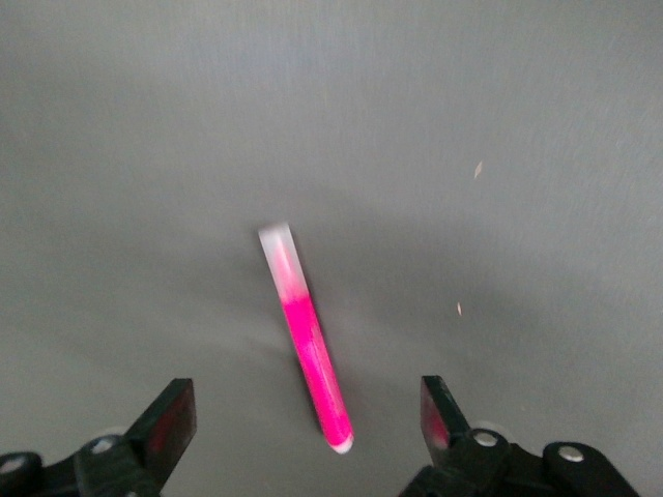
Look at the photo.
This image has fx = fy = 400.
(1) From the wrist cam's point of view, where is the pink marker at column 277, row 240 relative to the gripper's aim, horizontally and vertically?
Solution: left 0.7 in / up 2.6 in
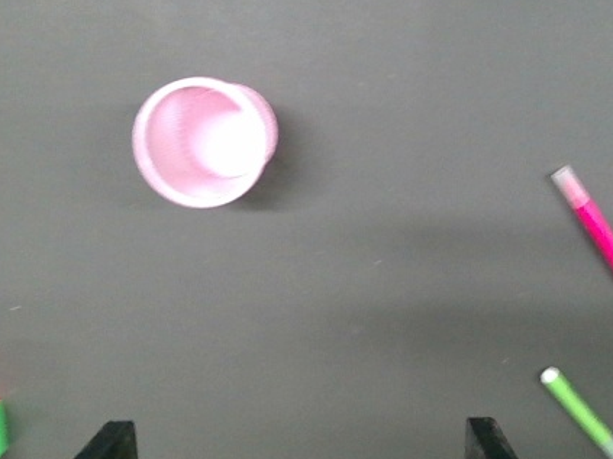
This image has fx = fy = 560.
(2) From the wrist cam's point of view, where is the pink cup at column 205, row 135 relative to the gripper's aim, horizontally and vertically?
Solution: left 4.1 in / up 5.0 in
